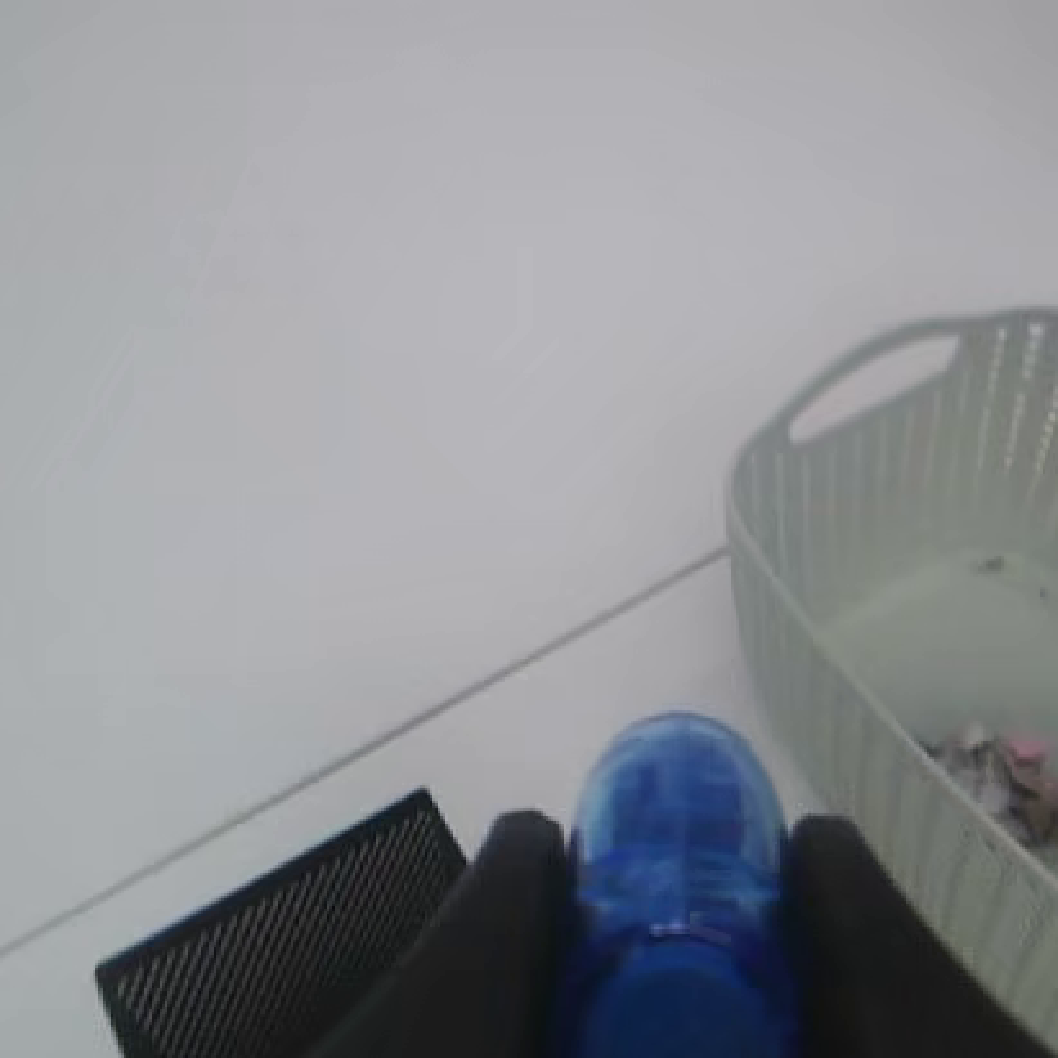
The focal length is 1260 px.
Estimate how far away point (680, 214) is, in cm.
58.1
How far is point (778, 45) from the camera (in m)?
0.675
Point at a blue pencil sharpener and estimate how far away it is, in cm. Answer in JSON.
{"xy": [673, 1007], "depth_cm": 9.3}
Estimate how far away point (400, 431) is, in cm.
49.3
